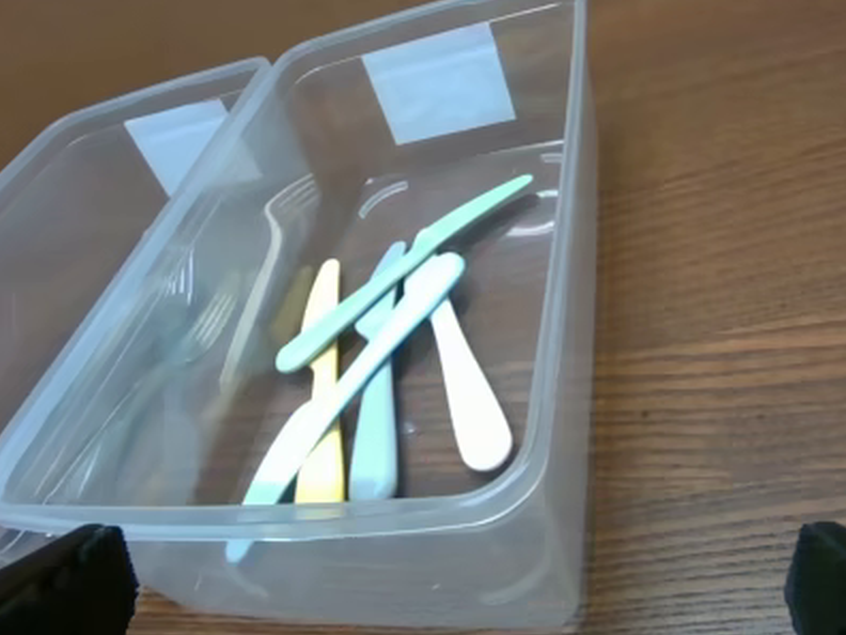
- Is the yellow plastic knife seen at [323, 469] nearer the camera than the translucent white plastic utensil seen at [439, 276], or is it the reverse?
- the yellow plastic knife
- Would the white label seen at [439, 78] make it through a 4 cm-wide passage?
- no
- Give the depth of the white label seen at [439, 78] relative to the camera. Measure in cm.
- 41.7 cm
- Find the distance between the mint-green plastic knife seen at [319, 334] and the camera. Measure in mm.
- 358 mm
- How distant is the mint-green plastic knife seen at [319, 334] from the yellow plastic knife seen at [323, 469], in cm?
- 8.4 cm
